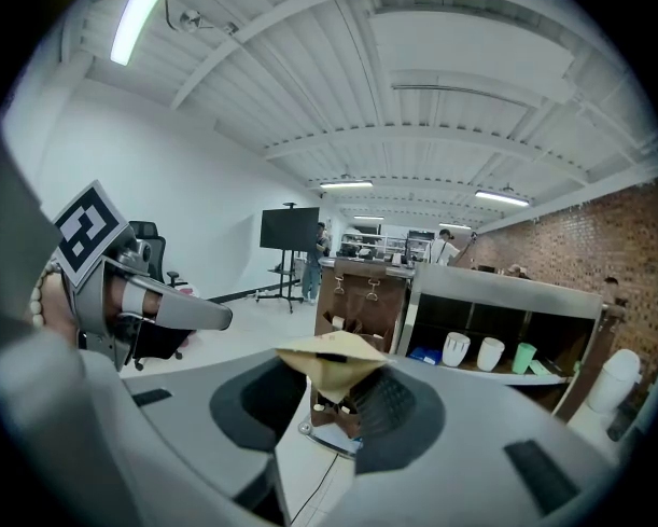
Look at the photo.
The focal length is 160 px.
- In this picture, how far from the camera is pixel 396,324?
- around 43.3 cm
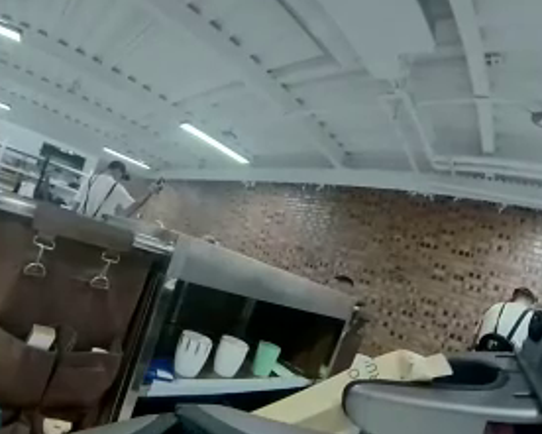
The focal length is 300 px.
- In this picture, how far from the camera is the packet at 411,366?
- around 16.2 cm
